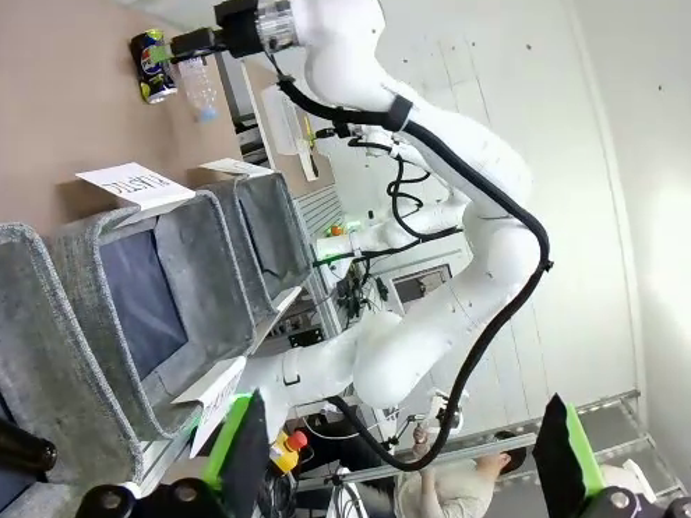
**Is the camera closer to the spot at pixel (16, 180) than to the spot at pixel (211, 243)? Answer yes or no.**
yes

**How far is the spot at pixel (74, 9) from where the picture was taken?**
0.605 meters

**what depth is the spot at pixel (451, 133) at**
0.645 meters

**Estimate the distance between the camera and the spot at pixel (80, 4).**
0.622 meters

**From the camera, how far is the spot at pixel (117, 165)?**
0.634 meters

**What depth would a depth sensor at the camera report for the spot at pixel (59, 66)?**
0.553 meters

